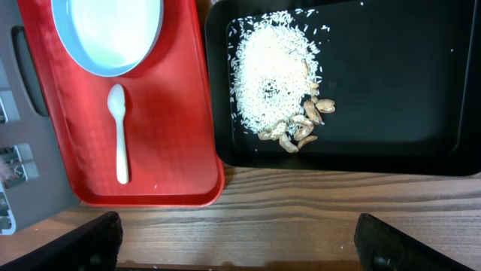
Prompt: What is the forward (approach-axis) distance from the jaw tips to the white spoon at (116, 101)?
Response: Roughly 281 millimeters.

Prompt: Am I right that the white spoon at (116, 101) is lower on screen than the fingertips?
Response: No.

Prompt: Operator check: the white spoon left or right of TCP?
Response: Left.

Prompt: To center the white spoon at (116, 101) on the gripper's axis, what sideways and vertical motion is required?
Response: Left by 186 millimeters / down by 35 millimeters.

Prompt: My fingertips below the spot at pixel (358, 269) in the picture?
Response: No.

